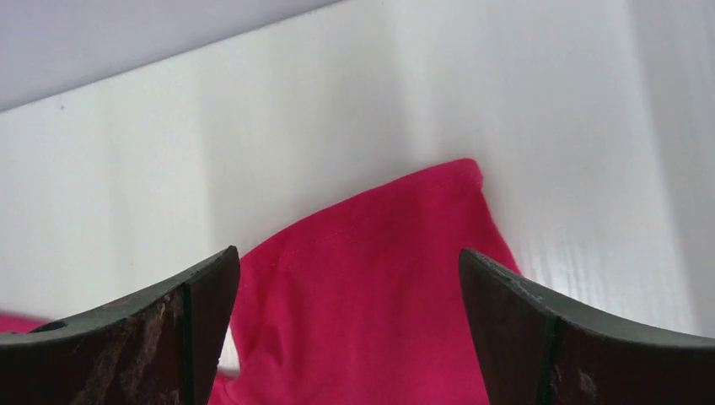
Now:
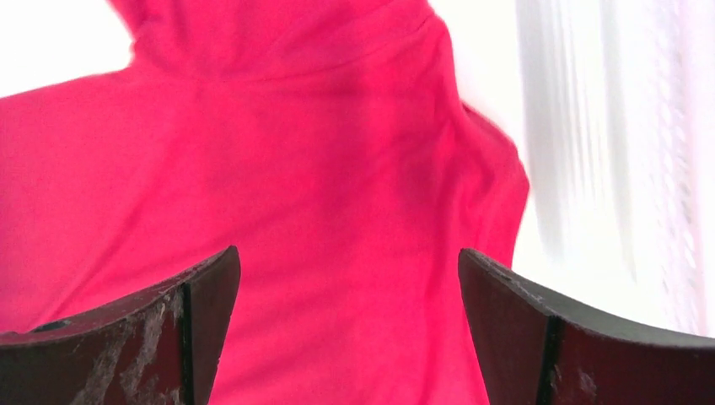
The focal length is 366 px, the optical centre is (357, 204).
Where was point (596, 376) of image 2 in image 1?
on the gripper
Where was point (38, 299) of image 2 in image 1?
out of view
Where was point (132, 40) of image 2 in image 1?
hidden
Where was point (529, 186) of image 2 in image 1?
out of view
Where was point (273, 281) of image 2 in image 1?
out of view
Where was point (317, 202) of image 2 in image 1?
out of view
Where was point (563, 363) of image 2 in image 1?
on the gripper
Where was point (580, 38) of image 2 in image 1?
out of view
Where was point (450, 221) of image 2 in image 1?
out of view
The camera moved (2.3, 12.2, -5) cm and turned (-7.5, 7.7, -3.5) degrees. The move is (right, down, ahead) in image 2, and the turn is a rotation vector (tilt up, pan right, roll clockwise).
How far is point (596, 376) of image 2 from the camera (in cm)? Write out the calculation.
In image 1: it moves with the camera, so can't triangulate
Estimated depth ≈ 6.5 cm
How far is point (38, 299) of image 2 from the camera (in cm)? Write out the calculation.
In image 1: out of view, so can't triangulate
Estimated depth ≈ 27.5 cm
